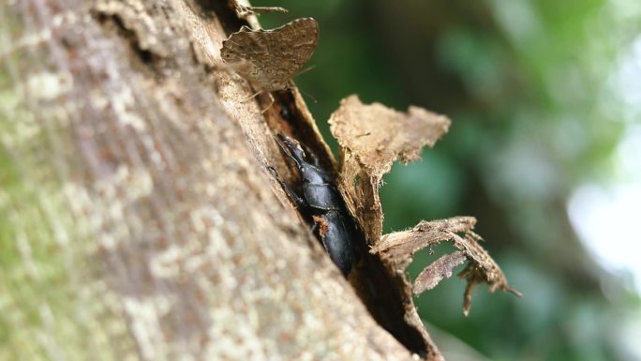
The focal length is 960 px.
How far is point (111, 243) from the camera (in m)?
0.223
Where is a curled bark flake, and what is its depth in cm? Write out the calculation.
Location: (378, 152)
Edge pixels: (353, 214), (396, 111)
Apparent span = sqrt((396 - 353)^2 + (214 - 111)^2) = 112 px
True span ≈ 3.8 cm
Depth = focal length * true span / apparent span = 960 * 3.8 / 112 = 32.6 cm
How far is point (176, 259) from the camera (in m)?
0.226
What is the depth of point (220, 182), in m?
0.235
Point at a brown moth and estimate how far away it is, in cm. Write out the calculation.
Location: (271, 52)
Edge pixels: (231, 65), (318, 38)
Apparent span = sqrt((318 - 231)^2 + (65 - 38)^2) = 91 px
True span ≈ 2.9 cm
Depth = focal length * true span / apparent span = 960 * 2.9 / 91 = 30.6 cm
